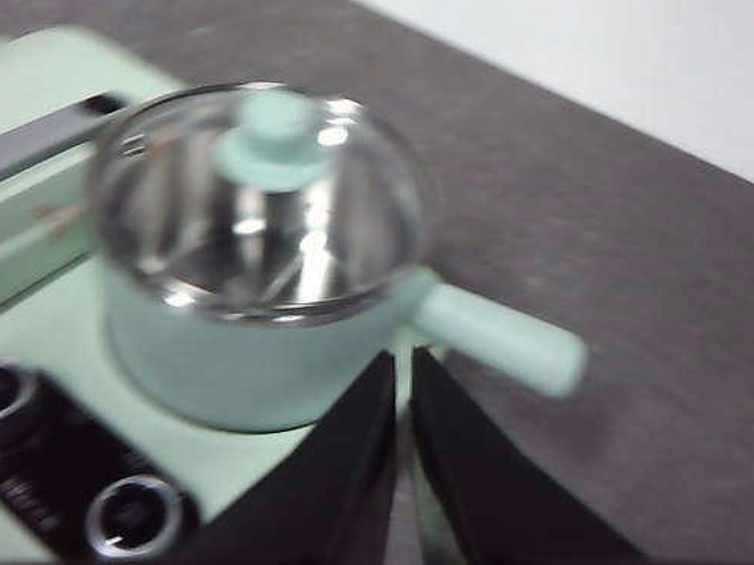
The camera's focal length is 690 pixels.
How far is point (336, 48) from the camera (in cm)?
72.9
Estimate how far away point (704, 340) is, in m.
0.507
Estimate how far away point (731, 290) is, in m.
0.554
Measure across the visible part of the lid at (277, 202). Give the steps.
Physical span ≈ 15.2 cm
Edge pixels: (91, 202), (429, 202)
Span in the image = 429 − 91 = 338 px
